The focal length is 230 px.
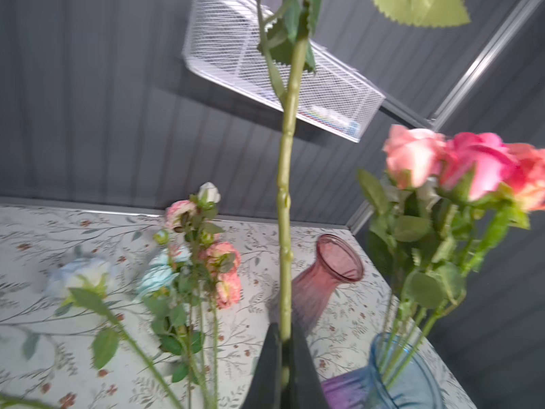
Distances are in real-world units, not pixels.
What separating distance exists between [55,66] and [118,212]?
0.279 m

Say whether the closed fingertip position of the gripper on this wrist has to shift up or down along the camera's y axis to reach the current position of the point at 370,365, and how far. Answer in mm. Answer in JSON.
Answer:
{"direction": "down", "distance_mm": 131}

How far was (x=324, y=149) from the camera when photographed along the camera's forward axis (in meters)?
0.691

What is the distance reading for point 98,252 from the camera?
1.507 ft

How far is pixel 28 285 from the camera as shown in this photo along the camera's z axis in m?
0.377

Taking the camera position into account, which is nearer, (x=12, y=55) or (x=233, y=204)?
(x=12, y=55)

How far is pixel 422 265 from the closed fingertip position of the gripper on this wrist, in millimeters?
192

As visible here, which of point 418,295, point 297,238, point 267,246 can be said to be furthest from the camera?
point 297,238

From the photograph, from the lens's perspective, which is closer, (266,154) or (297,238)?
(266,154)

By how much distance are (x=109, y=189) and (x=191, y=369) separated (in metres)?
0.414

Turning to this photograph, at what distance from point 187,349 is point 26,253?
313 millimetres

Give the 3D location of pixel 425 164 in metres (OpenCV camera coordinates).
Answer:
(0.150, -0.037, 0.216)

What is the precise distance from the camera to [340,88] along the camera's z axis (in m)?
0.507

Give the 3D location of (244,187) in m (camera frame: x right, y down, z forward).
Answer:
(-0.080, -0.047, 0.681)

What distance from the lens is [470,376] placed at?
2.034 ft

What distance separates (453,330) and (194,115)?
0.909 metres

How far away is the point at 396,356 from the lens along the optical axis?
283 millimetres

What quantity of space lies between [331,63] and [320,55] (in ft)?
0.107

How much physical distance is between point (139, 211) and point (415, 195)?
1.941 ft

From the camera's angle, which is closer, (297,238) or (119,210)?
(119,210)

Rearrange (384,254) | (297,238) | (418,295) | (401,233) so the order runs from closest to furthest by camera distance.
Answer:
1. (418,295)
2. (401,233)
3. (384,254)
4. (297,238)

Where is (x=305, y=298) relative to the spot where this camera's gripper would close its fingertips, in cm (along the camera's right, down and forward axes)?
(6.0, 11.4, 33.6)

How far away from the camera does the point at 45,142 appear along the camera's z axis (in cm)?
45.2

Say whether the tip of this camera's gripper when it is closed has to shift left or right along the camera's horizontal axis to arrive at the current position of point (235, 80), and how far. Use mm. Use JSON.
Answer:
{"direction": "left", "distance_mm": 62}

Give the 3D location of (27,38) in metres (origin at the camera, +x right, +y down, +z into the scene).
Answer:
(-0.365, -0.232, 0.362)

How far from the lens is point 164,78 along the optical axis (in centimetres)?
44.7

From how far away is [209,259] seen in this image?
0.503 metres
